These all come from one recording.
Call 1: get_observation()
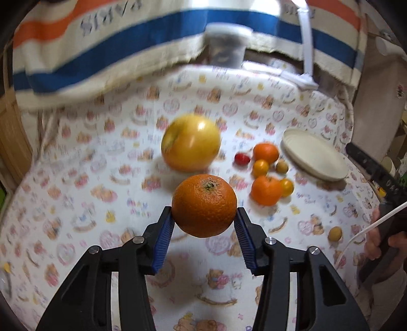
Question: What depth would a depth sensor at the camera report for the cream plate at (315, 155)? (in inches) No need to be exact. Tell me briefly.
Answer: Somewhere near 12 in.

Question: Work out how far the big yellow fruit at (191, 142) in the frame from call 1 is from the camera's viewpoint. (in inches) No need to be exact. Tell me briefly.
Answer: I'd estimate 8 in.

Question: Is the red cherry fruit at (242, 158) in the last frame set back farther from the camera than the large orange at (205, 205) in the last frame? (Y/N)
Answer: Y

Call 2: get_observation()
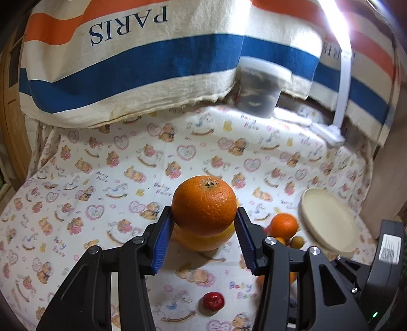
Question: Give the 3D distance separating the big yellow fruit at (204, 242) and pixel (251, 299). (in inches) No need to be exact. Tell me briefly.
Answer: Best guess: 4 in.

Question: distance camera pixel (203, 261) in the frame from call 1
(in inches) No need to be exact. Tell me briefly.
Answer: I'd estimate 6 in.

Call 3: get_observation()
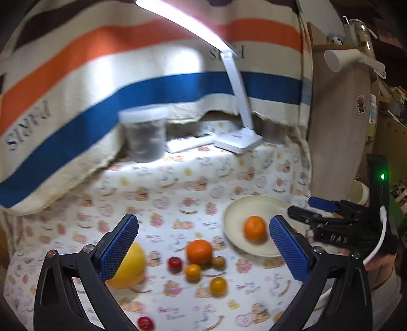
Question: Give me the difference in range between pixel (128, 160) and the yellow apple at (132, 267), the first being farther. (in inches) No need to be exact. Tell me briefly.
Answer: About 5 in.

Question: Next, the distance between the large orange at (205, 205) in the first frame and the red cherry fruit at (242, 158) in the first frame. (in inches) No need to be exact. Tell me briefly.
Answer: Roughly 7 in.

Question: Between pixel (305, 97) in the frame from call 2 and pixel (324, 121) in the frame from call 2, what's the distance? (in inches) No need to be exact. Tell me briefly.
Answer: About 7 in.

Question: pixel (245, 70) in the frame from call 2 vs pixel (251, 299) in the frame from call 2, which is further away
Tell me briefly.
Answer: Pixel (245, 70) in the frame from call 2, it's more distant.

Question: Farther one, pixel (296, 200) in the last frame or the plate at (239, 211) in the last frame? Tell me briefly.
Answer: Pixel (296, 200) in the last frame, I'd say.

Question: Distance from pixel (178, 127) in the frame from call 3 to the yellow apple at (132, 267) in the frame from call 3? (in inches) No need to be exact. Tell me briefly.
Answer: 13 in or so.

